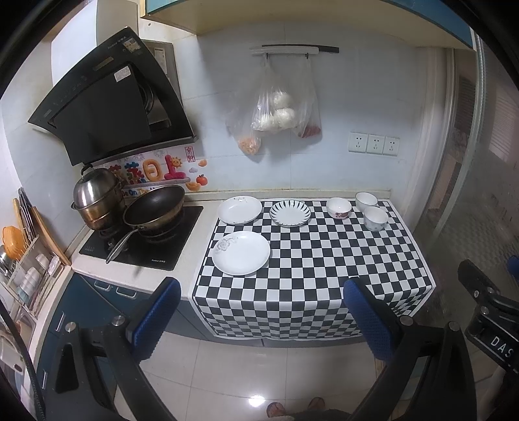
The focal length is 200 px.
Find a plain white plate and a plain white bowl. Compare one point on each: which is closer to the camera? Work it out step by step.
Plain white plate: pixel (239, 210), depth ≈ 96.1 cm
Plain white bowl: pixel (366, 201), depth ≈ 83.8 cm
Compare the depths: 83.8 < 96.1
Answer: plain white bowl
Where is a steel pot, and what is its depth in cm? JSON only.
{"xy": [97, 201], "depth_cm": 74.3}
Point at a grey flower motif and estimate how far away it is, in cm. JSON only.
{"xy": [223, 245], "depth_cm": 76.9}
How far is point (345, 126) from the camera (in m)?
0.738
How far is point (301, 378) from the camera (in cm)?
90.7
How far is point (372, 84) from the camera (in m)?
0.586
